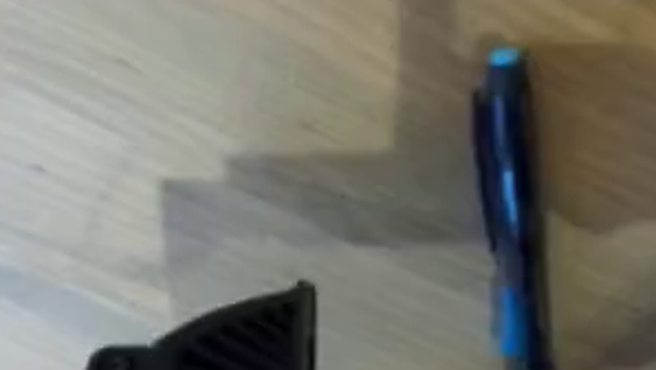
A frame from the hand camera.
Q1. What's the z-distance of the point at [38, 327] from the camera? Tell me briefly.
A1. The range from the camera to the point at [38, 327] is 0.238m.

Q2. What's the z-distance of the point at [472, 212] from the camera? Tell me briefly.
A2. The range from the camera to the point at [472, 212] is 0.229m.

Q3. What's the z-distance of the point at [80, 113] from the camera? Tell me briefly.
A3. The range from the camera to the point at [80, 113] is 0.216m.

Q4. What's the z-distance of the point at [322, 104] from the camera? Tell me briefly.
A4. The range from the camera to the point at [322, 104] is 0.217m.

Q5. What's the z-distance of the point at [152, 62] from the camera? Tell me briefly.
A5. The range from the camera to the point at [152, 62] is 0.212m.

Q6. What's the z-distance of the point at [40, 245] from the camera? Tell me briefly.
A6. The range from the camera to the point at [40, 245] is 0.228m.

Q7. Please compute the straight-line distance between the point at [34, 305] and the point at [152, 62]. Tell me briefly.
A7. distance from the point at [34, 305] to the point at [152, 62] is roughly 0.082m

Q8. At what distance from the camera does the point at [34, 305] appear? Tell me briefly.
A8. The depth of the point at [34, 305] is 0.235m.

